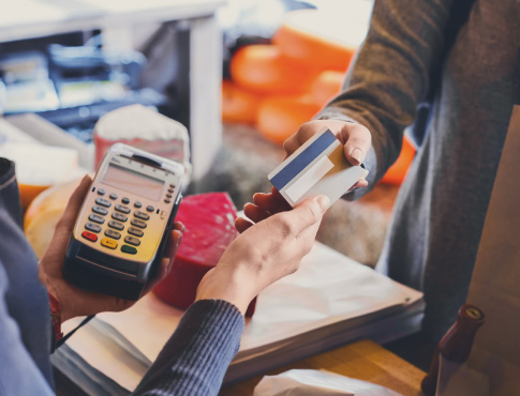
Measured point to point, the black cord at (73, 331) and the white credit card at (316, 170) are 283 mm apart.
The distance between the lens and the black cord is 817 mm.
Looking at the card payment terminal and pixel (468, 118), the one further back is pixel (468, 118).
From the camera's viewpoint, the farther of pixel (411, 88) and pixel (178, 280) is pixel (411, 88).
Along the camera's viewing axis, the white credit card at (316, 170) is 764 mm out.
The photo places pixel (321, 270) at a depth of 973 mm.
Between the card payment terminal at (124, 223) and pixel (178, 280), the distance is 90 mm.
